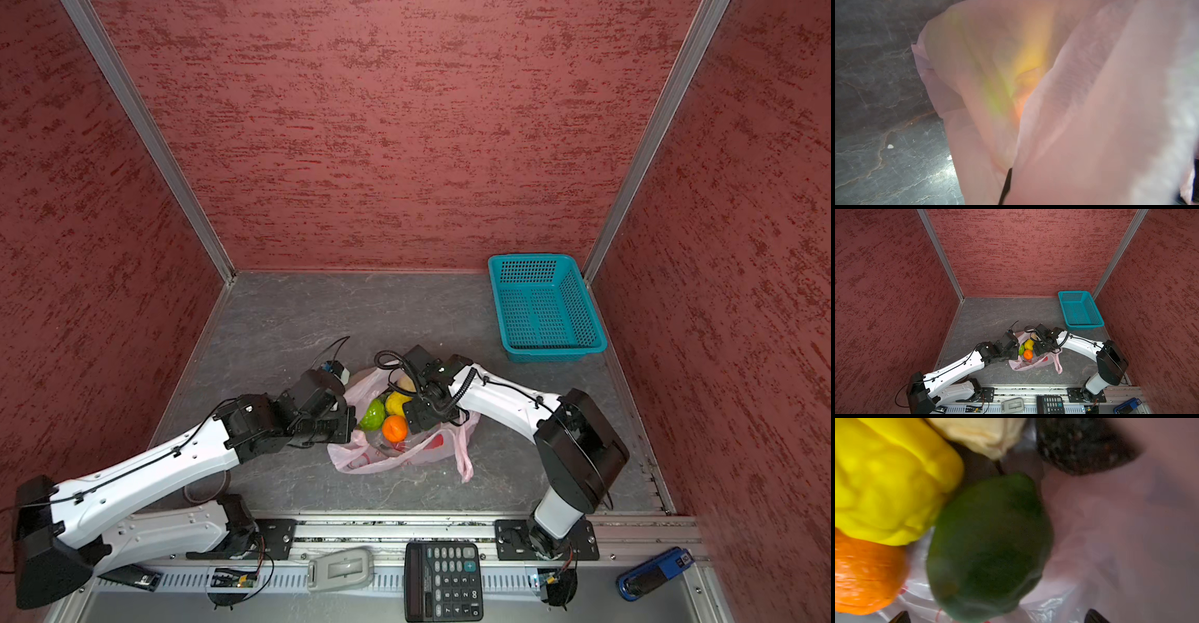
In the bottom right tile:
Getting the fingertips onto the dark green fruit at x=989, y=551 requires moving 0.002 m to the left, 0.039 m up and 0.004 m forward.
